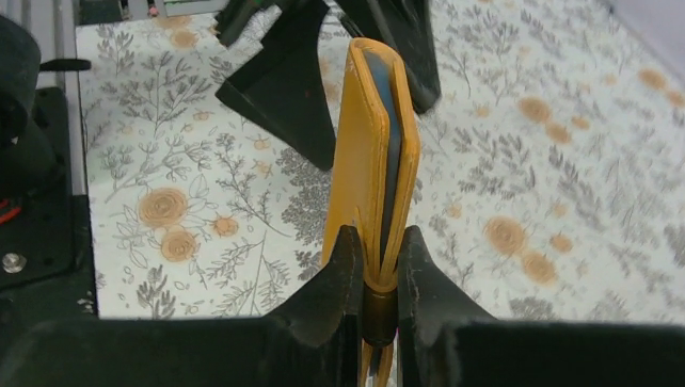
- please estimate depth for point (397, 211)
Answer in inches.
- That's 4.3 in.
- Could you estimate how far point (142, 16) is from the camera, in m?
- The camera is 0.567 m from point (142, 16).
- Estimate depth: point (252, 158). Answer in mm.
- I'd estimate 442 mm.
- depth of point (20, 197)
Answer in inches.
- Maybe 15.1 in.
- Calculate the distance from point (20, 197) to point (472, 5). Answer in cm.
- Roughly 55.9 cm in a straight line.
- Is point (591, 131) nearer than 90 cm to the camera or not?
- yes
